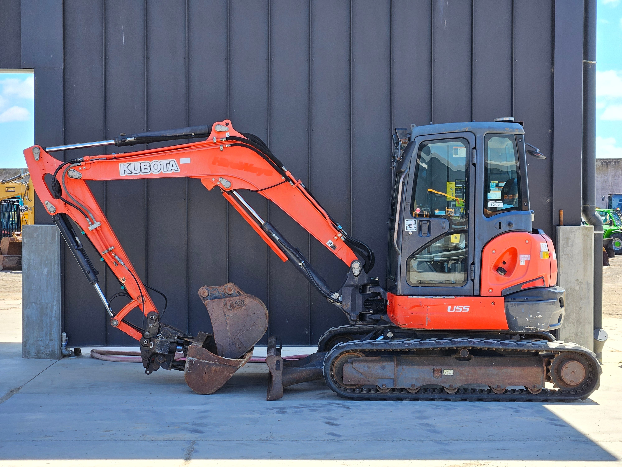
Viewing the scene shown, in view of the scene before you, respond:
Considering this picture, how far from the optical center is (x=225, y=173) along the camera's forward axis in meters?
6.72

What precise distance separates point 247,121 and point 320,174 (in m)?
1.41

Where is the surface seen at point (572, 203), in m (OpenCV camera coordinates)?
(4.08, -0.48, 8.24)

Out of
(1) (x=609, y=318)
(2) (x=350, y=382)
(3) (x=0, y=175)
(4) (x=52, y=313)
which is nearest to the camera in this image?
(2) (x=350, y=382)

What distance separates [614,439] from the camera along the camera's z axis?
16.0 feet

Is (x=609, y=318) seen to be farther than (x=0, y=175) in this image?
No

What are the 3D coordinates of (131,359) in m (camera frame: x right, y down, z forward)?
(-2.69, 1.88, 7.88)

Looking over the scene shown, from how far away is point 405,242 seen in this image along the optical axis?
607 cm

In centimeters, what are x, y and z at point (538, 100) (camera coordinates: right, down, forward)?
(359, -210, 832)

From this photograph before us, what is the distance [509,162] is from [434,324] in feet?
6.71

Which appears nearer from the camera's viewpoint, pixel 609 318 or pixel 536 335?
pixel 536 335

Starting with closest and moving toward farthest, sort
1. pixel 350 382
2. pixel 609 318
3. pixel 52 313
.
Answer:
pixel 350 382
pixel 52 313
pixel 609 318

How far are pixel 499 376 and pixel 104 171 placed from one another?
5.39 m

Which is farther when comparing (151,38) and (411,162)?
(151,38)

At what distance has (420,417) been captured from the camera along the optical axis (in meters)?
5.34

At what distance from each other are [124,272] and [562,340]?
619 cm

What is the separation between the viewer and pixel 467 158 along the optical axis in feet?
19.7

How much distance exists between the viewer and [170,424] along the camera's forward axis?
511cm

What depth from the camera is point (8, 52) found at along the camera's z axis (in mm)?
8211

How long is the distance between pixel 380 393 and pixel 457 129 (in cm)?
314

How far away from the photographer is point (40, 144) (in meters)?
8.11

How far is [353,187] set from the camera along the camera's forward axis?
823 cm

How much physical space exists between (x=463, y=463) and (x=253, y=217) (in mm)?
3855
